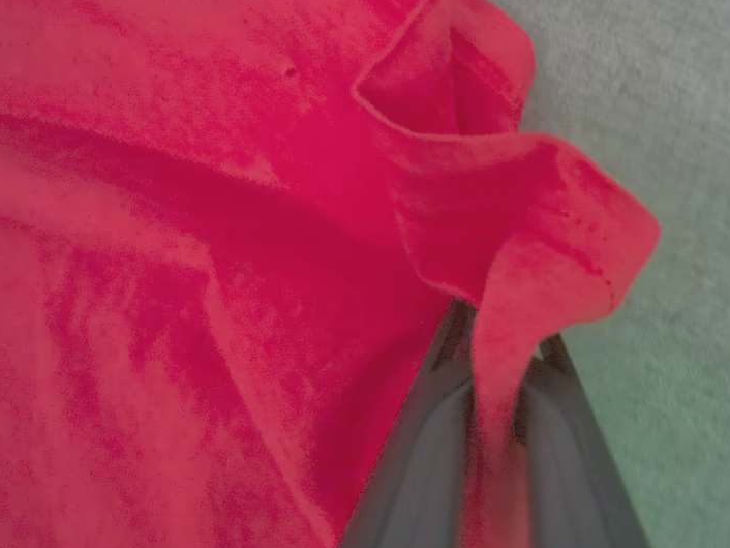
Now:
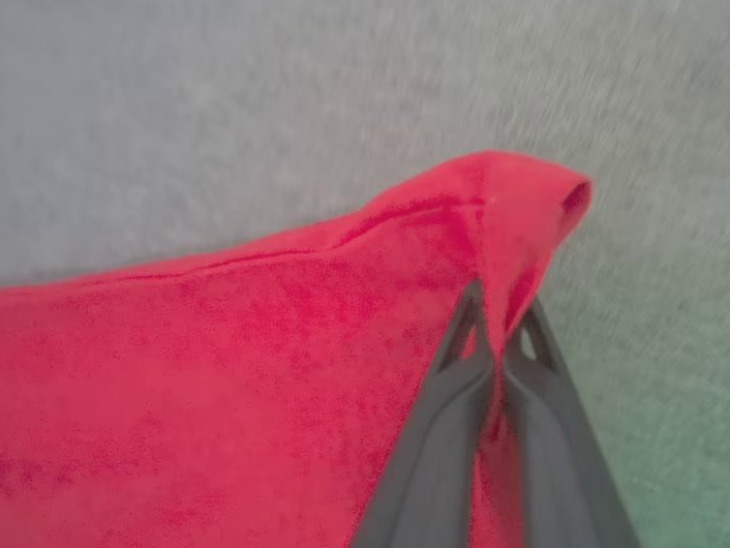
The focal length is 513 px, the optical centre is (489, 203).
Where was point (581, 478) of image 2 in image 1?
on the gripper
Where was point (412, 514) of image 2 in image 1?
on the gripper
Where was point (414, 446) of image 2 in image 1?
on the gripper
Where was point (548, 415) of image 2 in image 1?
on the gripper
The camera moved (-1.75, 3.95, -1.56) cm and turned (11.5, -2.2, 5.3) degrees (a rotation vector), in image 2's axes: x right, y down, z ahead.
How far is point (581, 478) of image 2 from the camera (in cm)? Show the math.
In image 1: it moves with the camera, so can't triangulate
Estimated depth: about 6.0 cm
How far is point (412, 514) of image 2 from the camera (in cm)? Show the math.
In image 1: it moves with the camera, so can't triangulate
Estimated depth: about 5.6 cm
